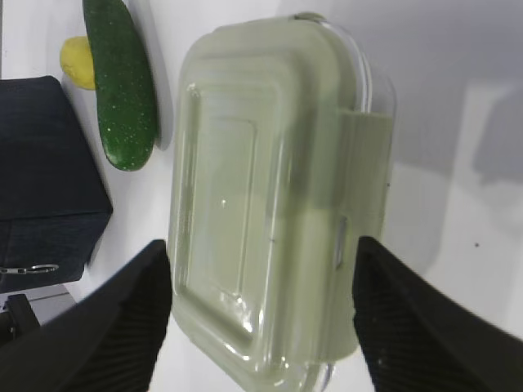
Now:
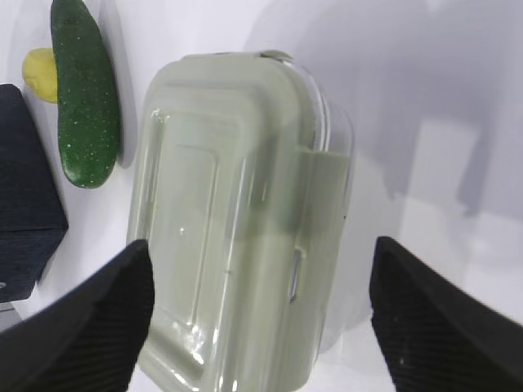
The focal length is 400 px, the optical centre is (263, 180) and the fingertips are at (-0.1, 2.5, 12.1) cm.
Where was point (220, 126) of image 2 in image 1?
[256, 95]
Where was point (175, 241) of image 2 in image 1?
[217, 214]
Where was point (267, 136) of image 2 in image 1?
[306, 102]
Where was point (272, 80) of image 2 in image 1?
[308, 42]
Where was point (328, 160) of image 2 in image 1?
[370, 122]
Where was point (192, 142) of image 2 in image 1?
[229, 114]
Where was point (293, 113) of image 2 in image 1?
[332, 75]
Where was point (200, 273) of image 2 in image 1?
[244, 245]
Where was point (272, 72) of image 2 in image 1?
[308, 34]
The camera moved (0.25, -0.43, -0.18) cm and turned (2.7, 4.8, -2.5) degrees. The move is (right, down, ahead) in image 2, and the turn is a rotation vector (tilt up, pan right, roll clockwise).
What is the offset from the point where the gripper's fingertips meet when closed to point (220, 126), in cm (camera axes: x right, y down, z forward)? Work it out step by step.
Same point in image 1: (256, 95)
Lens distortion: small
Corrected for the turn = (256, 95) rotated by (-2.7, -4.8, 2.5) degrees = (226, 113)
Parallax in y = 113 - 126 = -13 px
Pixels from centre = 113 - 180 = -67 px
Depth = (focal length × move down - pixels from centre × move ahead) / parallax = (400 × (-0.43) - (-67) × (-0.18)) / (-13) = (-172 - 12.06) / (-13) = -184.06 / (-13) = 14.2 cm
Right of the camera = (x - centre x) × depth / focal length = (220 - 263) × 14.2 / 400 = -1.5 cm
Down from the camera = (y - centre y) × depth / focal length = (126 - 180) × 14.2 / 400 = -1.9 cm
From the fingertips = (right, down, depth) - fingertips = (-1.5, -1.9, 14.2) - (-0.1, 2.5, 12.1) = (-1.4, -4.4, 2.1) cm
Between the fingers? no
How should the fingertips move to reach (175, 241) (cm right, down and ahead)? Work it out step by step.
Same point in image 1: (217, 214)
Lens distortion: small
Corrected for the turn = (217, 214) rotated by (-2.7, -4.8, 2.5) degrees = (180, 231)
Parallax in y = 231 - 241 = -10 px
Pixels from centre = 231 - 180 = 51 px
Depth = (focal length × move down - pixels from centre × move ahead) / parallax = (400 × (-0.43) - 51 × (-0.18)) / (-10) = (-172 - (-9.18)) / (-10) = -162.82 / (-10) = 16.3 cm
Right of the camera = (x - centre x) × depth / focal length = (175 - 263) × 16.3 / 400 = -3.6 cm
Down from the camera = (y - centre y) × depth / focal length = (241 - 180) × 16.3 / 400 = 2.5 cm
From the fingertips = (right, down, depth) - fingertips = (-3.6, 2.5, 16.3) - (-0.1, 2.5, 12.1) = (-3.5, 0.0, 4.2) cm
Between the fingers? no
